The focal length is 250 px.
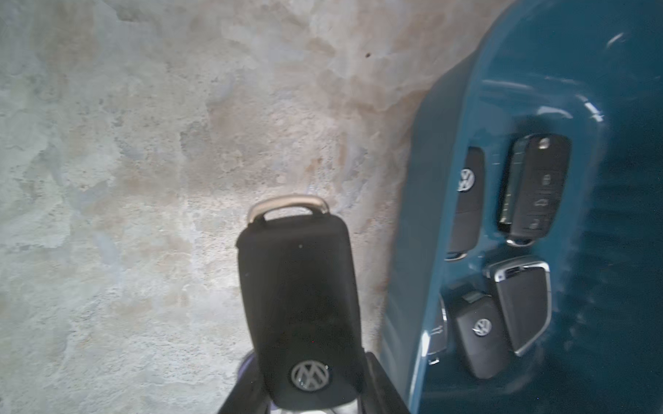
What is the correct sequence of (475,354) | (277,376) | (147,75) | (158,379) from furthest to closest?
(475,354), (158,379), (147,75), (277,376)

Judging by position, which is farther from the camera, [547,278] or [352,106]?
[547,278]

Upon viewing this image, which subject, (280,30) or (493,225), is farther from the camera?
(493,225)

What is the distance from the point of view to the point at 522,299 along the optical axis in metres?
0.18

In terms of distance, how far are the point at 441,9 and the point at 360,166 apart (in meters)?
0.10

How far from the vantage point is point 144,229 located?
14.0cm

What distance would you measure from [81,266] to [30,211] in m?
0.04

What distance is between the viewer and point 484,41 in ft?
0.31

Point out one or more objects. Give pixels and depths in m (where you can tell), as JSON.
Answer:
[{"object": "black car key", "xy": [299, 306], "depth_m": 0.067}, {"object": "dark teal storage box", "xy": [432, 180]}]

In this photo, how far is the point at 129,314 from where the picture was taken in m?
0.15

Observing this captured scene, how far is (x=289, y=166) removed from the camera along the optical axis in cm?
15.1

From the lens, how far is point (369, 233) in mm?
167

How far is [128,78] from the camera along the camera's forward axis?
0.417ft

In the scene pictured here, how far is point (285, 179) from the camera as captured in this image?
0.15m

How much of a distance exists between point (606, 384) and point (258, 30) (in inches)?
12.08

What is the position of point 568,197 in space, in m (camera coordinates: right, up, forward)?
(0.169, 0.006, 0.187)

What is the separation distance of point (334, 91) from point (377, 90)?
26 millimetres

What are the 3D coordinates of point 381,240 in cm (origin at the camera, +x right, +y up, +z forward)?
(3.3, -2.2, 17.0)
